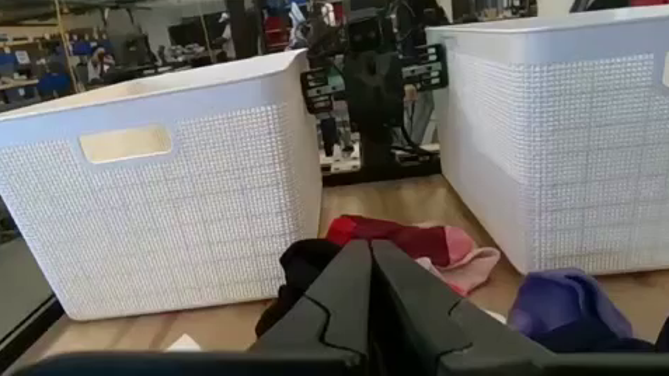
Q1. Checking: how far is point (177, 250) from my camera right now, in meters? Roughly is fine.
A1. Estimated at 0.43 meters.

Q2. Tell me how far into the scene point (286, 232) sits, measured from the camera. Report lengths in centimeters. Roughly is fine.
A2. Depth: 42 centimeters.

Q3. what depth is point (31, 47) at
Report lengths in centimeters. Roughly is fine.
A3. That's 478 centimeters.

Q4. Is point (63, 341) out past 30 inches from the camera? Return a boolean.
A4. False

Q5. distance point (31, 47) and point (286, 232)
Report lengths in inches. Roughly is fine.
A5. approx 222 inches

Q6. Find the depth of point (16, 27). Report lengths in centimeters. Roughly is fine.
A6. Point (16, 27) sits about 469 centimeters away.

